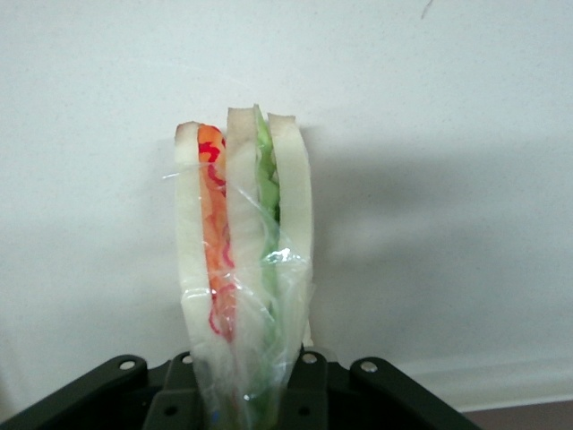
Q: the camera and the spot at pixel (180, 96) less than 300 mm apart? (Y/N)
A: Y.
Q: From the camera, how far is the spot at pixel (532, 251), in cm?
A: Roughly 18 cm from the viewpoint.
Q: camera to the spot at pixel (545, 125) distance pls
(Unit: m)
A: Depth: 0.17 m.
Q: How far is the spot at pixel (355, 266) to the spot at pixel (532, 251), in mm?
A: Somewhere around 92 mm.
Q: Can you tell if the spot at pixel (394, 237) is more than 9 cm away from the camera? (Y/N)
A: Y.
